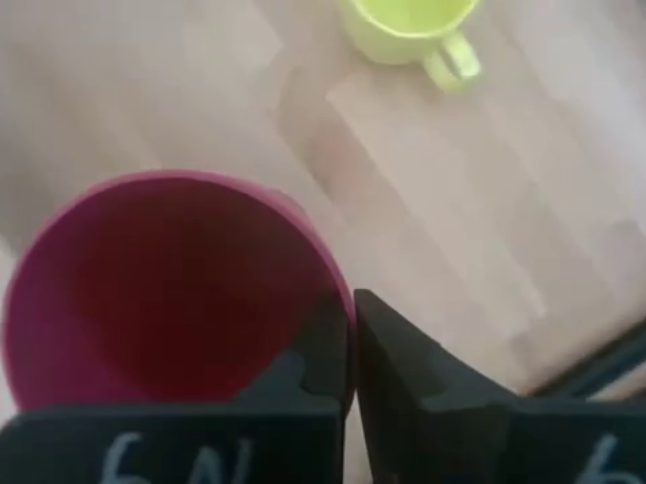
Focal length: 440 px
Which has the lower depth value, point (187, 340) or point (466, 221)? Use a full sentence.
Between point (187, 340) and point (466, 221), the one that comes first in depth is point (187, 340).
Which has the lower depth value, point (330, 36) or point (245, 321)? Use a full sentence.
Between point (330, 36) and point (245, 321), the one that comes first in depth is point (245, 321).
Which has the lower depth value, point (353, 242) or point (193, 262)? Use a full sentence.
Between point (353, 242) and point (193, 262), the one that comes first in depth is point (193, 262).
